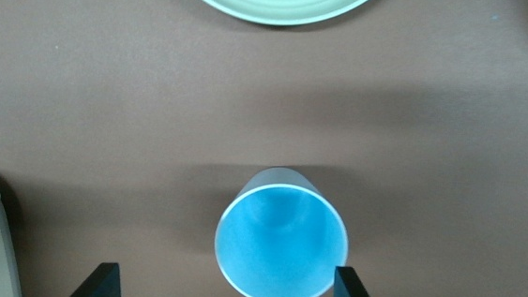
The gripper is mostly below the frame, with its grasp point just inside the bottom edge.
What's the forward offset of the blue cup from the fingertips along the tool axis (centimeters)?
12.5
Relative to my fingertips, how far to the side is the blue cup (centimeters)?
right: 3.5
